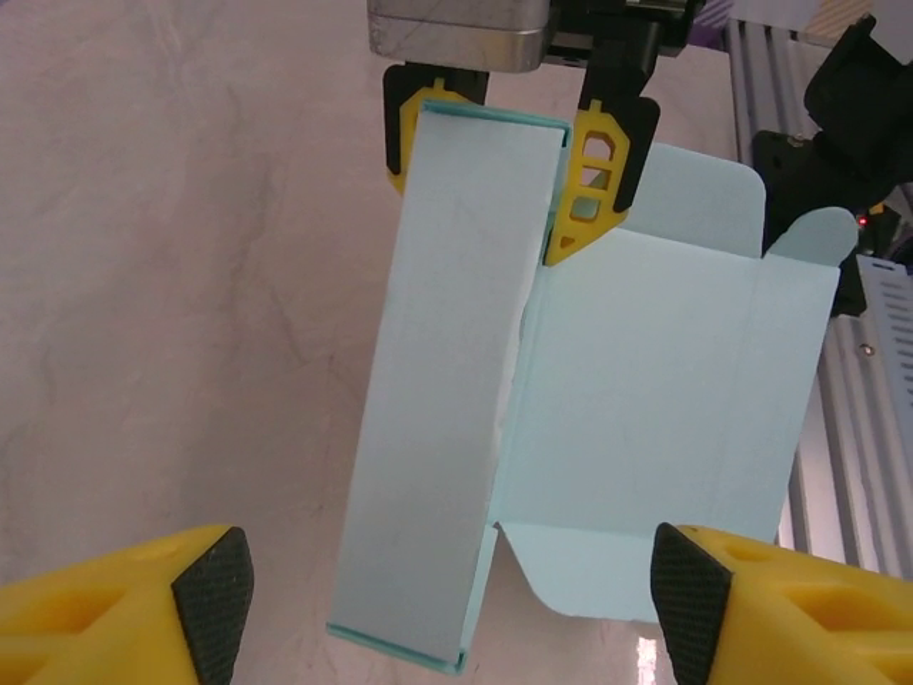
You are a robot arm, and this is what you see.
**Question:** Guess how far the paper box seen at (x=609, y=393) is from the lens. (Unit: centimetres) Round it. Leave out the unit.
**Answer:** 25

**Question:** Is the paper box seen at (x=609, y=393) leftwards compared to the claw? Reply YES or NO.
**Answer:** NO

